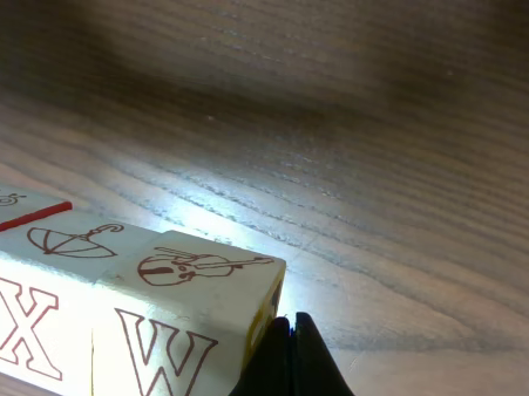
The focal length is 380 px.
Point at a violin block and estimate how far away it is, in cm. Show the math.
Position in the image: (183, 297)
Endpoints: (94, 308), (251, 349)
Size in pixels = sqrt((251 - 94)^2 + (349 - 308)^2) = 162 px
Real size ≈ 3.5 cm
Distance = focal length * real size / size in pixels = 380 * 3.5 / 162 = 8.2 cm
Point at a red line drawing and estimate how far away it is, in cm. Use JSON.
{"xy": [181, 376], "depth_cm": 8.0}
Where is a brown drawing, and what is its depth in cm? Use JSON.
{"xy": [173, 267], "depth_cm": 9.3}
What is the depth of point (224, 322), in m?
0.076
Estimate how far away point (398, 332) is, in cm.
17.7
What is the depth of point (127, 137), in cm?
17.0
